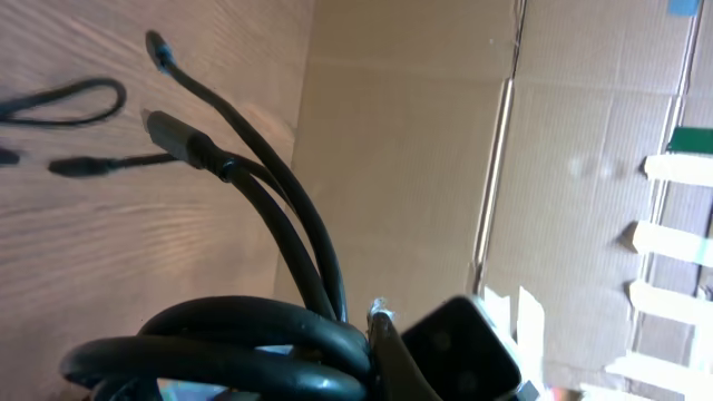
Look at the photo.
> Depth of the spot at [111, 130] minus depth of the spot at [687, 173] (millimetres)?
Roughly -315 millimetres.
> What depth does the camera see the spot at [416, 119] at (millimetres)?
Roughly 769 millimetres.
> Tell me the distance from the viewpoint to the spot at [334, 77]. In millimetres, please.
Roughly 805 millimetres.
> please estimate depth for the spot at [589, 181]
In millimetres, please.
Roughly 709 millimetres.
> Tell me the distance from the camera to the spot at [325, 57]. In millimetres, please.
Roughly 809 millimetres.
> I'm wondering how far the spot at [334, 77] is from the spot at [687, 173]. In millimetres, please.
Roughly 719 millimetres.
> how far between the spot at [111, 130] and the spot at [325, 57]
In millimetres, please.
Roughly 545 millimetres.
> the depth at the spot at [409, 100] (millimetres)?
Roughly 771 millimetres.
